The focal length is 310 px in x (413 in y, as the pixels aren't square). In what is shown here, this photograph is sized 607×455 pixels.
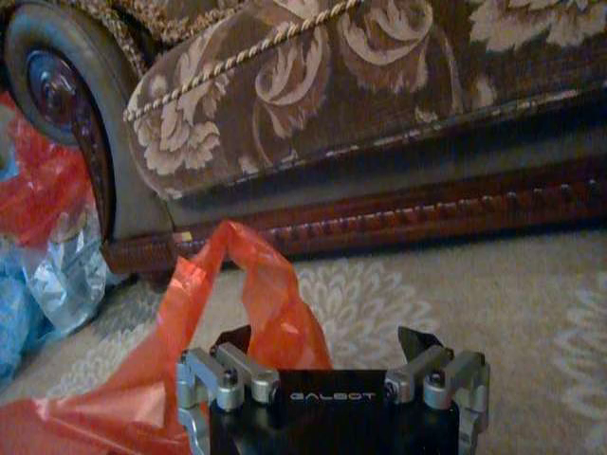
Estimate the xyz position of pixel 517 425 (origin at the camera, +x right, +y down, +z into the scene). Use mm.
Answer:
(305, 207, 442)

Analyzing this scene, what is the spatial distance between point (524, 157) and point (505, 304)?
205 mm

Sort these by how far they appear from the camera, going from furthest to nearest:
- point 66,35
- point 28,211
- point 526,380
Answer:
point 28,211 > point 66,35 > point 526,380

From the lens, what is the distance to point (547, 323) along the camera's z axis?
0.528 m

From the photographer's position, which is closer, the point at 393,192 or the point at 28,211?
the point at 393,192

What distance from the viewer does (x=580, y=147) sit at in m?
0.522

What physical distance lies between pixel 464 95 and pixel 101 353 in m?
0.950

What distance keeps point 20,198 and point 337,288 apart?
895 millimetres

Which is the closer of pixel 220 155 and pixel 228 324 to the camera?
pixel 220 155

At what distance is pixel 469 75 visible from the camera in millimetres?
432

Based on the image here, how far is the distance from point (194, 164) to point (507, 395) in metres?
0.615

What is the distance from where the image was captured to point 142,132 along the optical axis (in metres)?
0.613

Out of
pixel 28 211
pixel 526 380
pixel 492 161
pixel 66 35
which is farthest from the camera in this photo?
pixel 28 211

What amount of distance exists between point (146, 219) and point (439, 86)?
0.719 metres

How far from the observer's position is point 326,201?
0.676 metres

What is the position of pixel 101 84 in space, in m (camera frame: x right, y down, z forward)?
(-0.450, -0.247, 0.672)

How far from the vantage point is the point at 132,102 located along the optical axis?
623mm

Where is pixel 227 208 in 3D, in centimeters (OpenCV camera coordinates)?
(-19.2, -4.7, 74.5)

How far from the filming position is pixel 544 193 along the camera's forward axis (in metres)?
0.556

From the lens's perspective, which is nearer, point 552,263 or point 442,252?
point 552,263

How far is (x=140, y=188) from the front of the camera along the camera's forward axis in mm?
759

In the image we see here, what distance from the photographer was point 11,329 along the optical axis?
83.6 centimetres

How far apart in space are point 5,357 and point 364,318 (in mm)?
944
